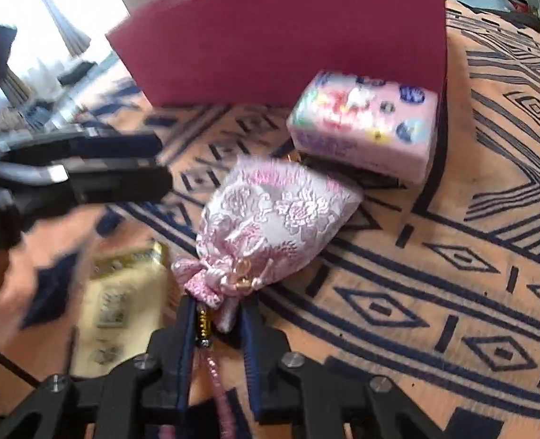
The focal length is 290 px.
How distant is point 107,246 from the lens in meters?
0.184

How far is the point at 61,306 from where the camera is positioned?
16.0cm

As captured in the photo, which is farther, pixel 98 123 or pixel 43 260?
pixel 98 123

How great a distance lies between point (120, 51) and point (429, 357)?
0.337 metres

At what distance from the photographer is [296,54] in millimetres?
178

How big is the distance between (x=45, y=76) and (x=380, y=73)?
264.6 cm

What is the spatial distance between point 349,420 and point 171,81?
0.943 ft

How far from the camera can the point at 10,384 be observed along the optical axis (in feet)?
0.409

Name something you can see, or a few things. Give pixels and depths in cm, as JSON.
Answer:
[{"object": "orange-and-navy patterned blanket", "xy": [465, 219], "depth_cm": 13.5}, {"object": "pink tissue pack", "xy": [364, 125], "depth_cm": 13.0}, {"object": "pink brocade drawstring pouch", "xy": [271, 224], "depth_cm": 12.5}, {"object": "gold pack", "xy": [120, 300], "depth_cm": 12.6}]

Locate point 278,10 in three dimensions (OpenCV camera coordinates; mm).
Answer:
(12, -133, 151)

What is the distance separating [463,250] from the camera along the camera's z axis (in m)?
0.126

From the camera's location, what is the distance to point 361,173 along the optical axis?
16.8 cm

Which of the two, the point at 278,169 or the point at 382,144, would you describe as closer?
the point at 382,144

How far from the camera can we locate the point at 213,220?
0.413ft

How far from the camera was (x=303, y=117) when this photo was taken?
0.475 feet

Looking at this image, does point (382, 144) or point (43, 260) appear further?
point (43, 260)

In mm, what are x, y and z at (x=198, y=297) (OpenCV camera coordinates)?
(-28, 32, 112)

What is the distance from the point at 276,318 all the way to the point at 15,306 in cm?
21.9
